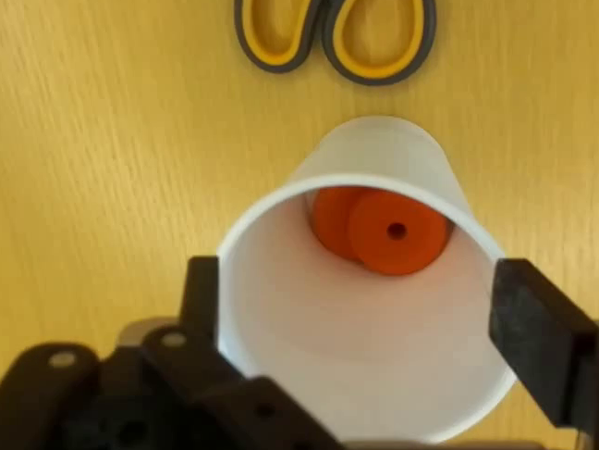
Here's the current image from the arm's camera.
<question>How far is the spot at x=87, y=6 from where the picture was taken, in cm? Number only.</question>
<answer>26.7</answer>
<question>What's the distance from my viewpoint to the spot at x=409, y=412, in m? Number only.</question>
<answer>0.213</answer>
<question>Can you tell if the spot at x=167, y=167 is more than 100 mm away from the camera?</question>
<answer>yes</answer>
